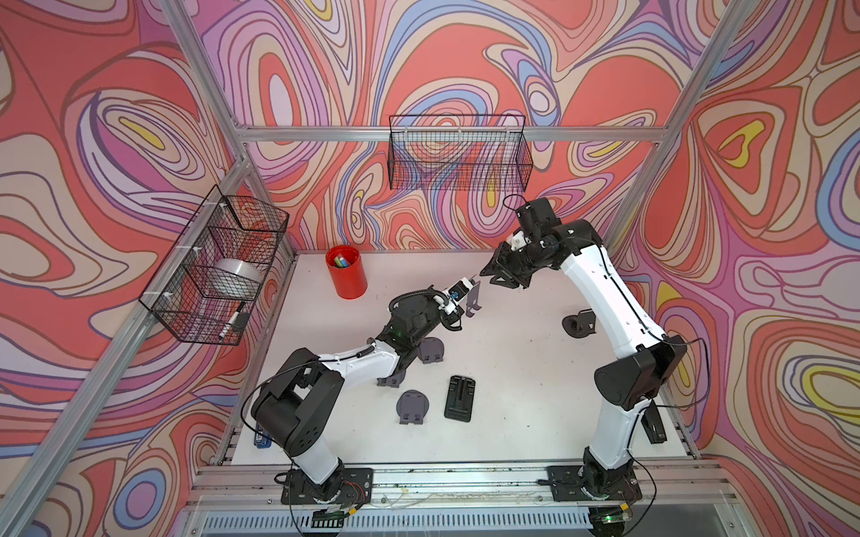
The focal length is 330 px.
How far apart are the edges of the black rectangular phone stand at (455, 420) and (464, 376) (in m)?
0.11
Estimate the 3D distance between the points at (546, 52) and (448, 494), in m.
1.07
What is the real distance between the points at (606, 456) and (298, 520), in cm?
65.3
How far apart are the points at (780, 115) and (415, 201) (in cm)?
86.9
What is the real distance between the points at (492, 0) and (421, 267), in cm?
78.1
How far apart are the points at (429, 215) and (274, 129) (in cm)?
52.7
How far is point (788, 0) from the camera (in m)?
0.62
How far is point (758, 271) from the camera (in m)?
0.67
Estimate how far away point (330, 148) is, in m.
0.96
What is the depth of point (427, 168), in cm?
103.0
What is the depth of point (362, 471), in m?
0.76
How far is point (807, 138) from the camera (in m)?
0.58
